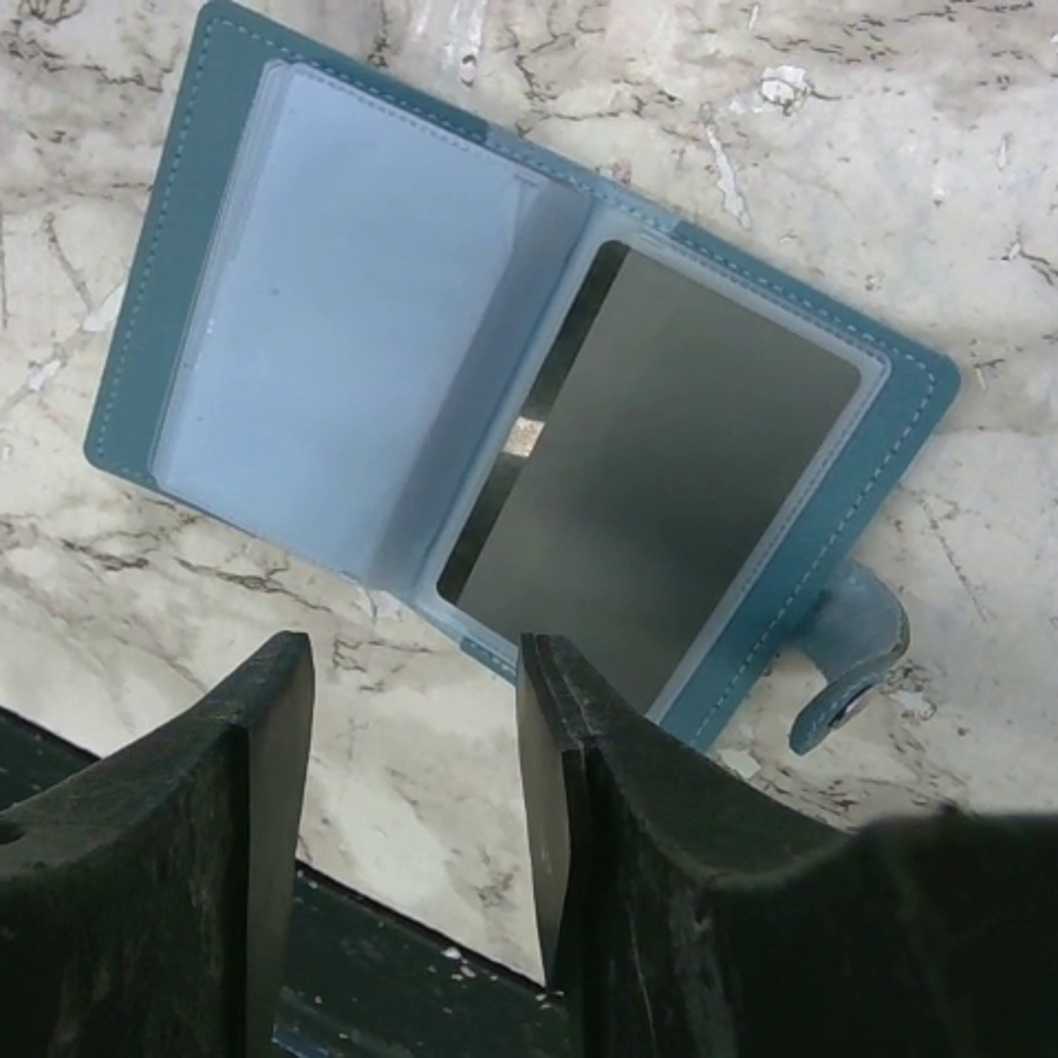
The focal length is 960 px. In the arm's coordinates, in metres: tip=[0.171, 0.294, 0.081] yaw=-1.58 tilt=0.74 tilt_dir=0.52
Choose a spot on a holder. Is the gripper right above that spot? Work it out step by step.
Holder: at (358, 331)
Where the gripper would land: (545, 556)
Offset right in the image ≈ -0.036 m
Offset up in the image ≈ 0.047 m
Image right, in the arm's axes = (cos(yaw), sin(yaw)) = (cos(-1.58), sin(-1.58)) = (-0.009, -1.000)
Image up, in the arm's axes = (-sin(yaw), cos(yaw)) = (1.000, -0.009)
Move = offset right × image right + offset up × image up = -0.036 × (-0.009, -1.000) + 0.047 × (1.000, -0.009) = (0.047, 0.036) m
Target = tip + move = (0.171, 0.294) + (0.047, 0.036) = (0.218, 0.330) m
Length of the move = √(0.047² + 0.036²) = 0.059 m
Lined up (within 0.02 m)? 0.059 ≥ 0.02, so no
